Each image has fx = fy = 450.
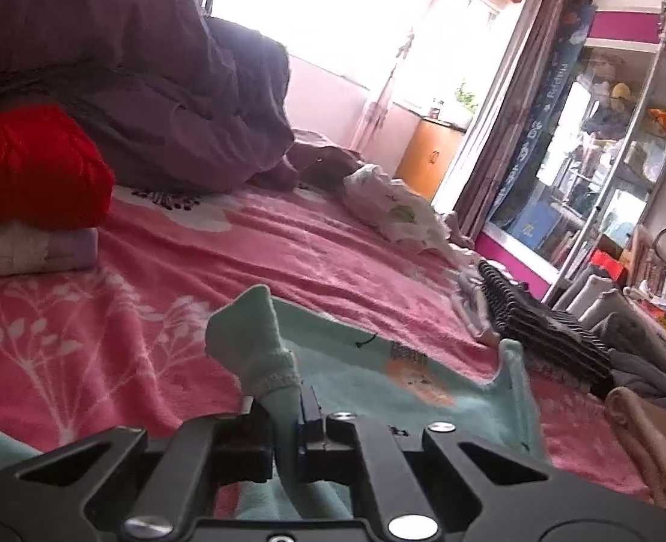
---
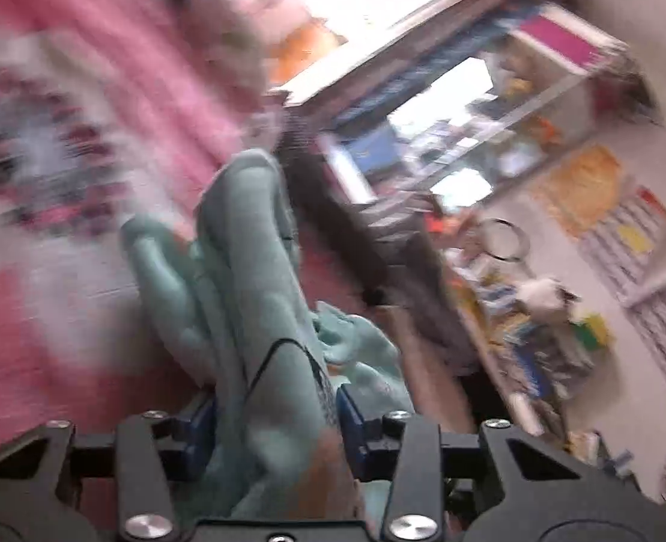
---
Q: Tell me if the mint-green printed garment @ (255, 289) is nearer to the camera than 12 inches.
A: yes
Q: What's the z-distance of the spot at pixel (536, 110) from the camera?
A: 69.6 inches
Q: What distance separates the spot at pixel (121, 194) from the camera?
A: 9.5 inches
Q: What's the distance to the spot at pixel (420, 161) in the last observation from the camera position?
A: 81.4 inches
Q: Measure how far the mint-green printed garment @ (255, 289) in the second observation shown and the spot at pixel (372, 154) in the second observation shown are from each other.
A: 84.0 inches
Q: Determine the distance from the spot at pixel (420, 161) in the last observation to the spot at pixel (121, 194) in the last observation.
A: 77.3 inches
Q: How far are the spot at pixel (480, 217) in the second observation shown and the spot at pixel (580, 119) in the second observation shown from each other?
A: 28.8 inches
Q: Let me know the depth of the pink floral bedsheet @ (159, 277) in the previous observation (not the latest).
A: 14.0 inches
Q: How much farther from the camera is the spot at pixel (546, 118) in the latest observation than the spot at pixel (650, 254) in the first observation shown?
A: 12.8 inches
